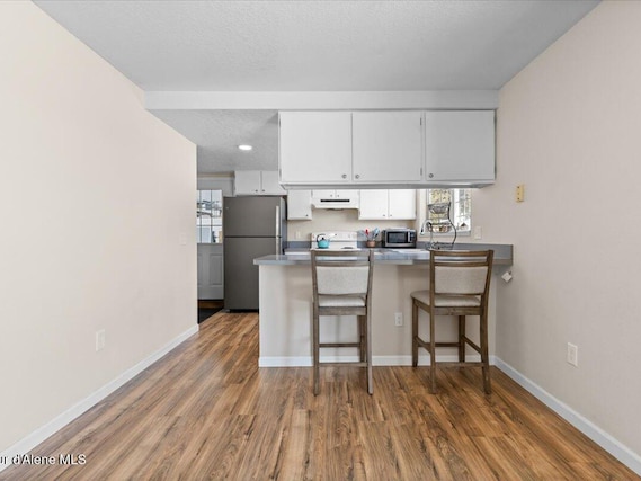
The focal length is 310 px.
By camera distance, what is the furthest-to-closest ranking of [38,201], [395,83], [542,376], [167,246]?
1. [167,246]
2. [395,83]
3. [542,376]
4. [38,201]

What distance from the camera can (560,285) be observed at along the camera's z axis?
73.0 inches

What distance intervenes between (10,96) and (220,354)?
2281 mm

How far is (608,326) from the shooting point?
5.01 feet

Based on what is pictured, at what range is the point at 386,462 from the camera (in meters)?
1.45

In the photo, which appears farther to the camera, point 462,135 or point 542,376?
point 462,135

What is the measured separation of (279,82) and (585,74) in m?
1.95

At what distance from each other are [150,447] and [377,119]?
268 centimetres

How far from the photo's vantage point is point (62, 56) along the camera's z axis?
6.03ft

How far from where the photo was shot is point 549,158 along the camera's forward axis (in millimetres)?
1940

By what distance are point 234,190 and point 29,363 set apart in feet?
12.0

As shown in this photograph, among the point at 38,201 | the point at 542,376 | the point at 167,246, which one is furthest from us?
the point at 167,246

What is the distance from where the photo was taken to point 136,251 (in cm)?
254

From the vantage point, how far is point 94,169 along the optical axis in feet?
6.87

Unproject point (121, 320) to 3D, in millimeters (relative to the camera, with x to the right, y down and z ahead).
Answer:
(-1459, 586, 2332)

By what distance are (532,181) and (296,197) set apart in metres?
3.27

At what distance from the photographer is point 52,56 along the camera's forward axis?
5.81 feet

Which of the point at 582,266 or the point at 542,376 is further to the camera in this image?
the point at 542,376

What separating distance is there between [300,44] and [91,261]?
191cm

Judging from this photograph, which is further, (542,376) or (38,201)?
(542,376)

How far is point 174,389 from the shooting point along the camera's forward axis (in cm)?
225

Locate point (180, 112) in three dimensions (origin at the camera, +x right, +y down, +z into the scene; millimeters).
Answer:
(-1162, -1075, 2638)

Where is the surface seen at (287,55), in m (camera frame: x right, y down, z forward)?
(-0.21, -1.22, 2.05)
